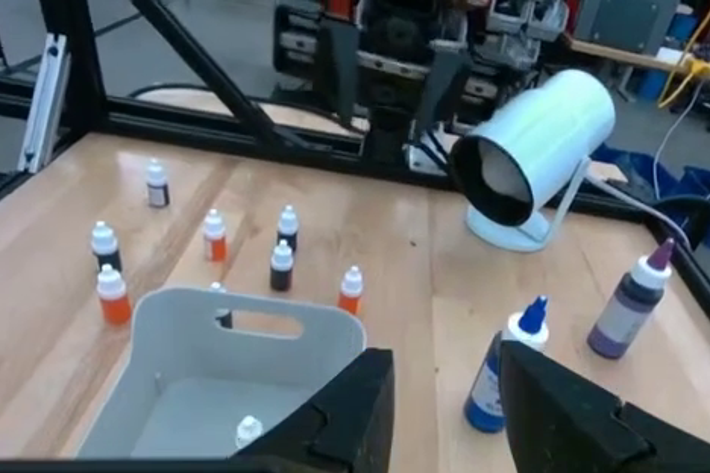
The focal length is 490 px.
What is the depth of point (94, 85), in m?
0.560
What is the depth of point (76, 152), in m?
0.544
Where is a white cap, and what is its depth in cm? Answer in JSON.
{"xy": [352, 285], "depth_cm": 40.7}
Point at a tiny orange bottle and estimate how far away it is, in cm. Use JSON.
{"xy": [113, 290], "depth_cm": 35.6}
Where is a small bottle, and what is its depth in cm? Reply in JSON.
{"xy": [637, 293], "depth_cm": 39.4}
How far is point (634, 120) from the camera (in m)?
3.087
